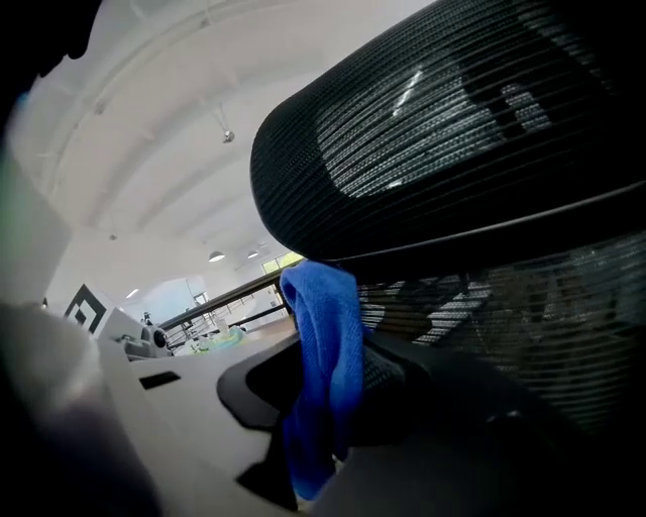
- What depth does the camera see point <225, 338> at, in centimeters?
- I'd say 36.4 cm.
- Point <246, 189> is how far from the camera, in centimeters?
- It's 382.0 cm away.
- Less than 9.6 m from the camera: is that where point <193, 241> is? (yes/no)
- Yes.
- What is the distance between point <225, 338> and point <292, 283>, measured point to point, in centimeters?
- Somewhere around 44.5 cm.
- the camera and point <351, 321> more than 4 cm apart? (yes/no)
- Yes.
